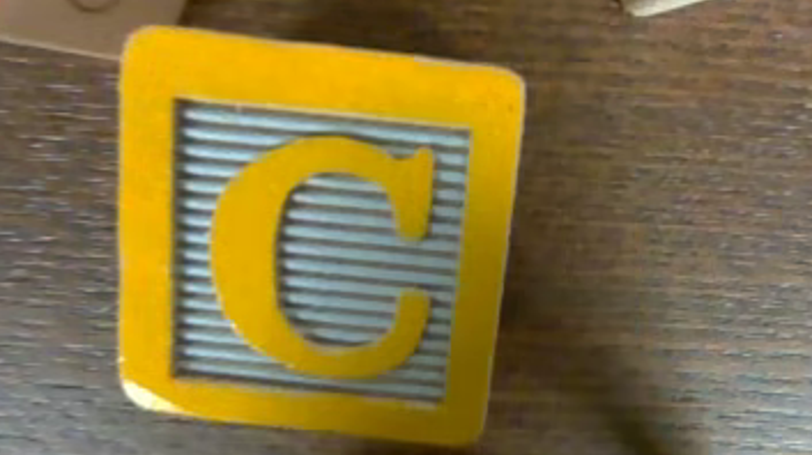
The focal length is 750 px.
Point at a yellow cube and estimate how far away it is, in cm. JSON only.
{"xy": [320, 157], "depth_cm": 5.9}
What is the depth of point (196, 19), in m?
0.086
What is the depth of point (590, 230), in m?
0.093
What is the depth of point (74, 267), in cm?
9.4
